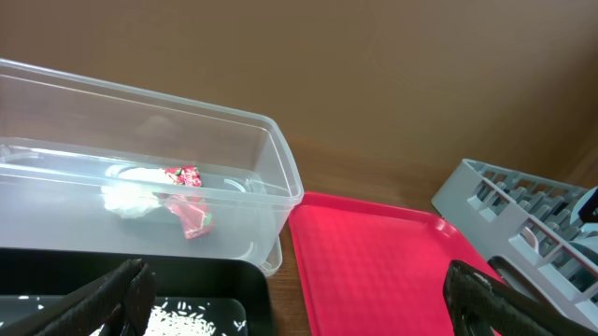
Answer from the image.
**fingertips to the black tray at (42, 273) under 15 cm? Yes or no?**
no

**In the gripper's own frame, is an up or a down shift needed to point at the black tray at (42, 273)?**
down

